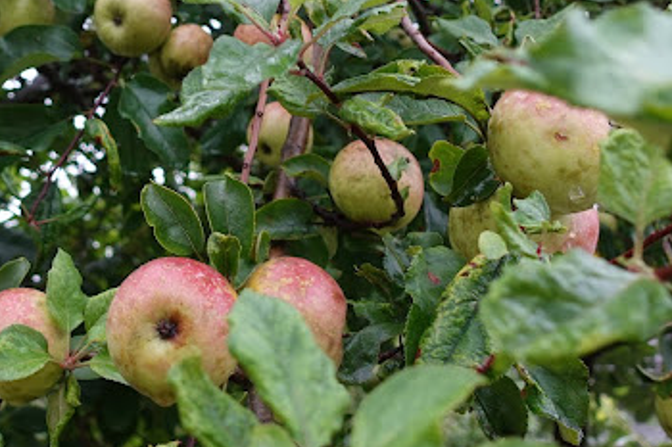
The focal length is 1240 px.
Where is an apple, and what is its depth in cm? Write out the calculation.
Position in the image: (169, 325)
Opposite edges: (133, 388), (204, 263)
Apparent size = √((204 − 133)² + (388 − 263)²) = 144 px
Real size ≈ 6.4 cm
Depth = focal length × real size ÷ apparent size = 1240 × 6.4 ÷ 144 = 55.1 cm
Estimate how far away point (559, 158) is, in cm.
58.5
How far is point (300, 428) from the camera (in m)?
0.40
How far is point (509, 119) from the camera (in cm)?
59.7
